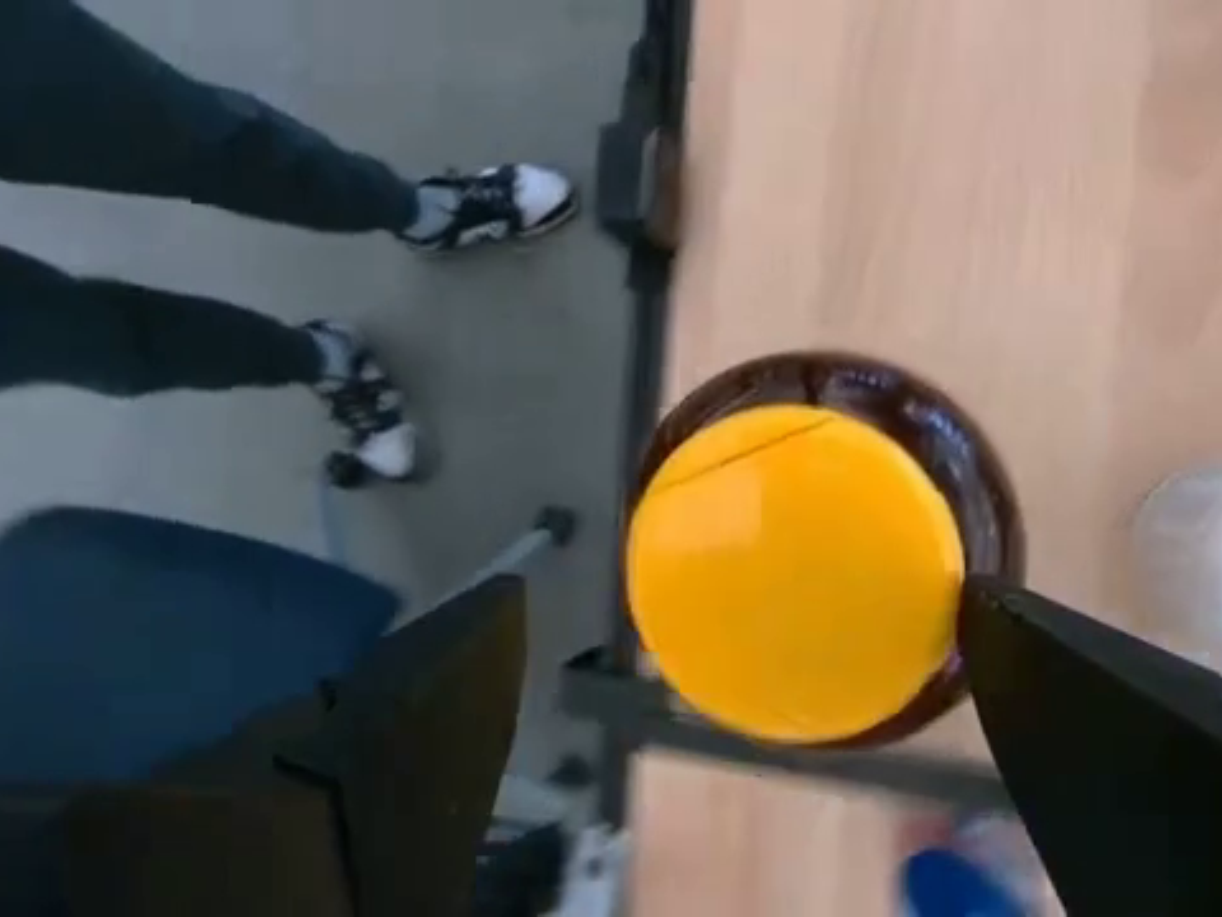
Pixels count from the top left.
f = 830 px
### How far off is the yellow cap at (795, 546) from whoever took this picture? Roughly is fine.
Somewhere near 11 centimeters.

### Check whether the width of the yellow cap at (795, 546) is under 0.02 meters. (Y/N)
N

